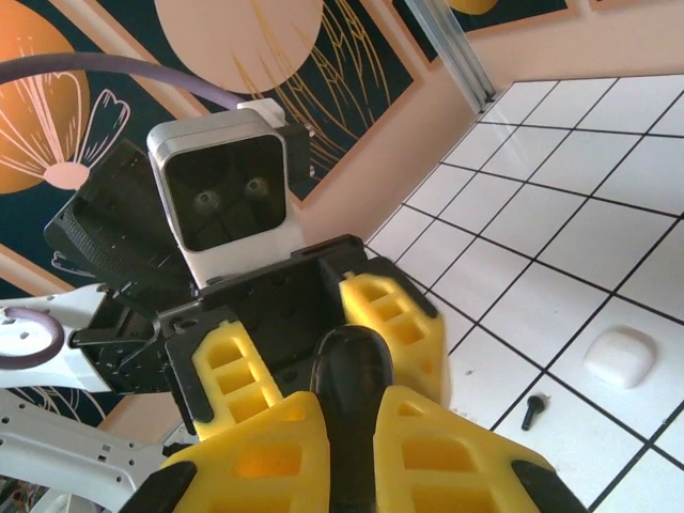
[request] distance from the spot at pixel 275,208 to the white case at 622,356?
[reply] 34.7 cm
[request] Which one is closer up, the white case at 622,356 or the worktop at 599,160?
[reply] the white case
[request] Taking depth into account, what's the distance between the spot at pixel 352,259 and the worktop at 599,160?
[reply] 47.7 cm
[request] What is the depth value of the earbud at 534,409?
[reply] 37.9 cm
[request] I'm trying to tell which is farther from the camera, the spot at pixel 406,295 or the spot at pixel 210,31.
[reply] the spot at pixel 210,31
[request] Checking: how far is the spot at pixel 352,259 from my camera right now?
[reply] 17.7 cm
